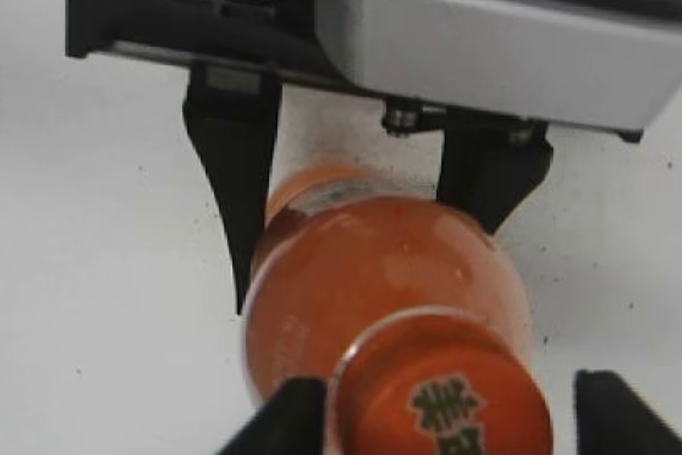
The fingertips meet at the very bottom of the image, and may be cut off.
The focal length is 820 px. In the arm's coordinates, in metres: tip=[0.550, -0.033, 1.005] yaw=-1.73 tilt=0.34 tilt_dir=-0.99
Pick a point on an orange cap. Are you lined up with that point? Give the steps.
Orange cap: pixel (443, 430)
Going straight down, the gripper lands at: (455, 440)
Gap right in the image ≈ -0.004 m
Gap up in the image ≈ 0.004 m
Image right, in the arm's axes = (cos(yaw), sin(yaw)) = (cos(-1.73), sin(-1.73)) = (-0.159, -0.987)
Image up, in the arm's axes = (-sin(yaw), cos(yaw)) = (0.987, -0.159)
Move = gap right × image right + gap up × image up = -0.004 × (-0.159, -0.987) + 0.004 × (0.987, -0.159) = (0.005, 0.003) m
New position = tip + move = (0.550, -0.033) + (0.005, 0.003) = (0.555, -0.030) m
Distance to move = √(0.005² + 0.003²) = 0.006 m
Lined up (within 0.02 m)? 0.006 < 0.02, so yes
